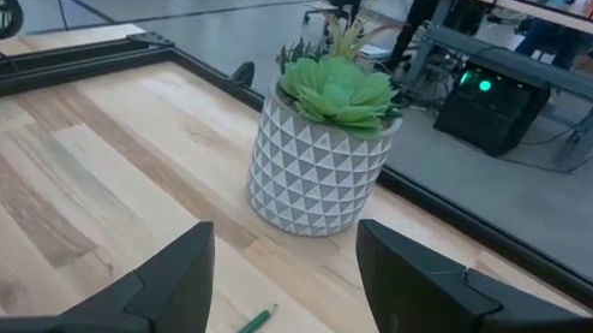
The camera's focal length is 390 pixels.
Ignoring sideways offset, the green succulent at (337, 95) is ahead of the fingertips along the tool axis by 0.234 m.
The horizontal offset in the image from the tool tip to the green succulent at (337, 95) is 0.063 m right.
